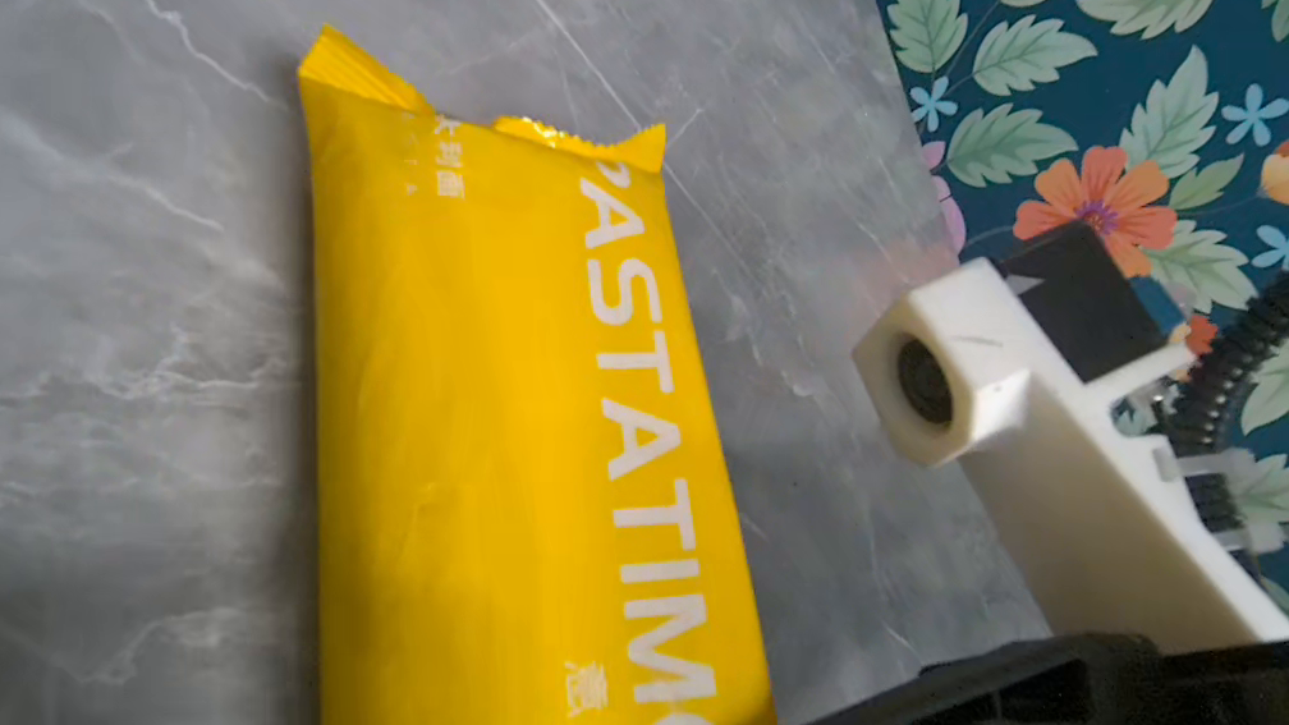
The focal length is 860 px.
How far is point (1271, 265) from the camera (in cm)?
49.3
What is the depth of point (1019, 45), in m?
0.568
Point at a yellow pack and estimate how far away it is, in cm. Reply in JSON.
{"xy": [541, 625], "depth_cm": 15.0}
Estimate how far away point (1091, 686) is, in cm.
13.5
